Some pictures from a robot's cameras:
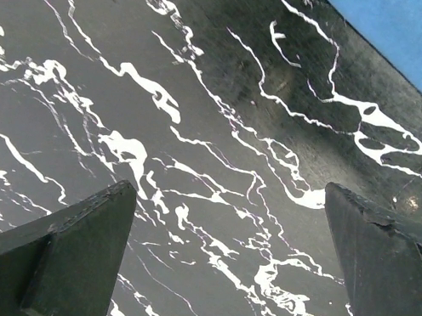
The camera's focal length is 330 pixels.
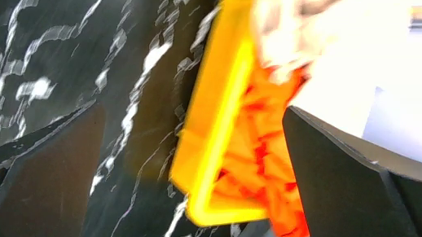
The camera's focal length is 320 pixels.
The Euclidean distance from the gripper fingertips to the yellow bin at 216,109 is 12cm.
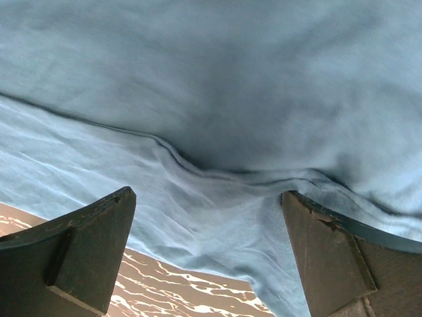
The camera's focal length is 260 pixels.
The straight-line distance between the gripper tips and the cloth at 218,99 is 5cm.
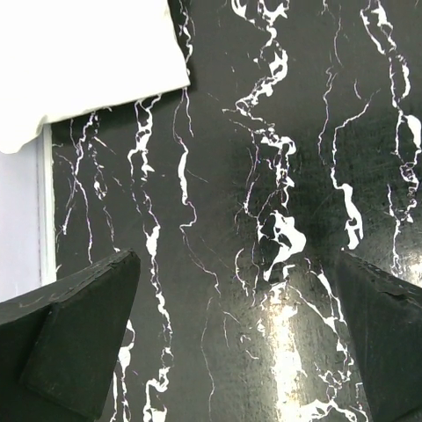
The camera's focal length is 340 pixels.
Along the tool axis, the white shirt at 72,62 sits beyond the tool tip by 23cm.
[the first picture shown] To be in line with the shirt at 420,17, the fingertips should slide 9cm to the right.
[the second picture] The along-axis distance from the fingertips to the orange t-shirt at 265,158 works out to 5cm.
